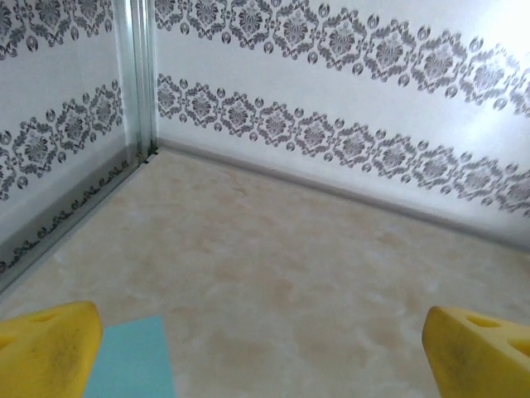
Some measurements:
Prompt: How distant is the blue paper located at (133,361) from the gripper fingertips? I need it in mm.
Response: The gap is 230 millimeters.

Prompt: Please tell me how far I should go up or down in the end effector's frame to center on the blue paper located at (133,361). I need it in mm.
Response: Go 168 millimeters down.

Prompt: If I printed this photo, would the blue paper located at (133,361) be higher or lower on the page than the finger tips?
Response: In the photo, the blue paper located at (133,361) appears lower than the finger tips.

